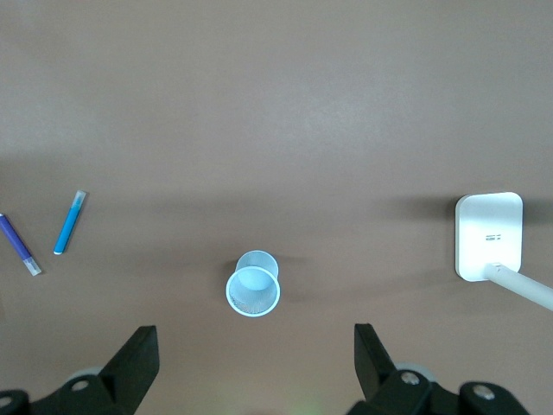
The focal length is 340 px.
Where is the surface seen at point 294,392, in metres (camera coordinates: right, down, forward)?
(0.033, 0.382, 0.693)

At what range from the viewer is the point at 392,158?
613mm

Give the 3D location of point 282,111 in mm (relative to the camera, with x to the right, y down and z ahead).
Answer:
(8, -175, 599)

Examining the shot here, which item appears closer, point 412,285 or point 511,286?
point 511,286

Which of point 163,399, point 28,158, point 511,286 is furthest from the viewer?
point 163,399

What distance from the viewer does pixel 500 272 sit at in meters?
0.596

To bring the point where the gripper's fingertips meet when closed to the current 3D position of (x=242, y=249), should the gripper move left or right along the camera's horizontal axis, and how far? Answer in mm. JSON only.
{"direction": "left", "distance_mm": 59}

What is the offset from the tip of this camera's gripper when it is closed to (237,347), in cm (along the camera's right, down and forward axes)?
(-7.3, 22.0, 51.2)

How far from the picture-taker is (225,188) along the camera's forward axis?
62.2cm

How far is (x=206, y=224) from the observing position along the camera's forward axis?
63.3 centimetres

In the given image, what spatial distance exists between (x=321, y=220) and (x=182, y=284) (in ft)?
0.974

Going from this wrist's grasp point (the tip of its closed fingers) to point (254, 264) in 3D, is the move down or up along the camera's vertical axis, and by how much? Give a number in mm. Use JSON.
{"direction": "down", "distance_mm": 37}

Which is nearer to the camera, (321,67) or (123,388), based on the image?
(123,388)

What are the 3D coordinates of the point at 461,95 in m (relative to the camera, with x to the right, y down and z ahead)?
(0.329, -0.203, 0.595)

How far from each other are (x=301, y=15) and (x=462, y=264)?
542 mm

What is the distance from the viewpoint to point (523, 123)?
603 mm

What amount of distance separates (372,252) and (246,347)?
1.040 feet

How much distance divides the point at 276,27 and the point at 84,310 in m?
0.651

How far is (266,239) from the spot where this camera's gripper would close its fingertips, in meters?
0.474

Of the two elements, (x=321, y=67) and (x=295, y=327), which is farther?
(x=295, y=327)

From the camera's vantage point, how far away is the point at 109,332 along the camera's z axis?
26.36 inches

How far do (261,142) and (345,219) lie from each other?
0.695 feet

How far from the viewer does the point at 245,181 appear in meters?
0.619

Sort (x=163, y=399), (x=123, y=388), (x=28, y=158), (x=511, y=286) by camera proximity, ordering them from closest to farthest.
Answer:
(x=123, y=388) → (x=511, y=286) → (x=28, y=158) → (x=163, y=399)

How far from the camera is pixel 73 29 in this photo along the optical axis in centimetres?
57.5

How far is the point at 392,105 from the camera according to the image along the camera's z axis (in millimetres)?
598

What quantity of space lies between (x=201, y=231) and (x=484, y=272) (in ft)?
1.785
